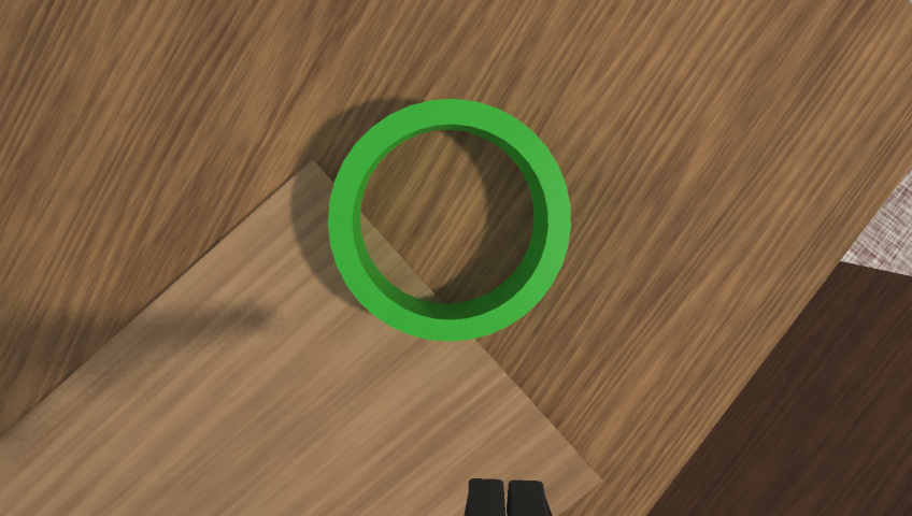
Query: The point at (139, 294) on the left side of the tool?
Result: Yes
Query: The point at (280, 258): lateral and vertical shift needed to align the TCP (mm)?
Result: Move the gripper 91 mm to the left and 15 mm up.
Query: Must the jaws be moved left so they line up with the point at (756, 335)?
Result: No
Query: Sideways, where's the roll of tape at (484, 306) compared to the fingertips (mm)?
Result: About 3 mm to the left, I think.
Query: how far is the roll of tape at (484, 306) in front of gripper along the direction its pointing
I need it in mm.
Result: 95 mm.
